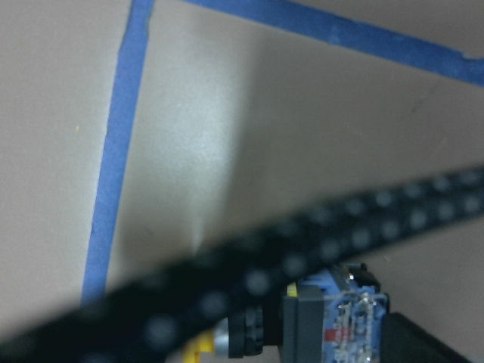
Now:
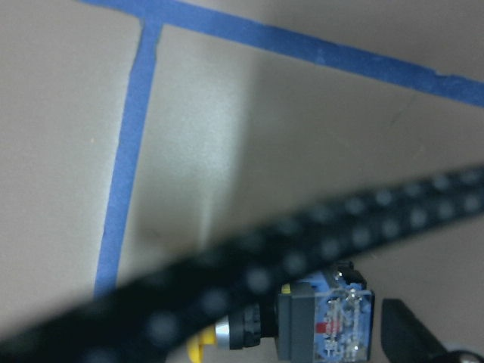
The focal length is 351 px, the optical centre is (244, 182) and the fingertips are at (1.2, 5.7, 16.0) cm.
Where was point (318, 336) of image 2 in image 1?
[327, 344]
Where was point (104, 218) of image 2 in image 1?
[92, 215]
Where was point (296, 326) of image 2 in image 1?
[302, 333]
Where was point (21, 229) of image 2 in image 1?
[1, 226]
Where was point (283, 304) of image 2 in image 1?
[288, 308]
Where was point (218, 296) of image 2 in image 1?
[217, 299]
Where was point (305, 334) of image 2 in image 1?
[312, 342]
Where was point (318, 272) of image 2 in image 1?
[326, 274]
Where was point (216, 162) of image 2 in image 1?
[216, 153]
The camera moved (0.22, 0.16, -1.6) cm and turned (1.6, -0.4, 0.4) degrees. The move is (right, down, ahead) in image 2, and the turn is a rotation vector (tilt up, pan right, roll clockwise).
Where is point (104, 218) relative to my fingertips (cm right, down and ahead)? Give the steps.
Same point in image 1: (92, 215)
Lens distortion: small
With the camera's turn undone = (92, 215) rotated by (-1.6, 0.4, -0.4) degrees = (95, 226)
Parallax in x = 95 − 104 = -9 px, too small to triangulate
Depth ≈ 16.8 cm
Right of the camera = (x − centre x) × depth ÷ focal length = (104 − 244) × 16.8 ÷ 351 = -6.7 cm
Down from the camera = (y − centre y) × depth ÷ focal length = (218 − 182) × 16.8 ÷ 351 = 1.7 cm
Offset = (right, down, depth) − fingertips = (-6.7, 1.7, 16.8) − (1.2, 5.7, 16.0) = (-7.9, -4.0, 0.8) cm
Between the fingers? no
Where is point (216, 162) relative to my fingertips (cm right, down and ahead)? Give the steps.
Same point in image 1: (216, 153)
Lens distortion: small
With the camera's turn undone = (216, 153) rotated by (-1.6, 0.4, -0.4) degrees = (218, 163)
Parallax in x = 218 − 216 = 2 px, too small to triangulate
Depth ≈ 16.1 cm
Right of the camera = (x − centre x) × depth ÷ focal length = (216 − 244) × 16.1 ÷ 351 = -1.3 cm
Down from the camera = (y − centre y) × depth ÷ focal length = (162 − 182) × 16.1 ÷ 351 = -0.9 cm
Offset = (right, down, depth) − fingertips = (-1.3, -0.9, 16.1) − (1.2, 5.7, 16.0) = (-2.5, -6.6, 0.1) cm
Between the fingers? no
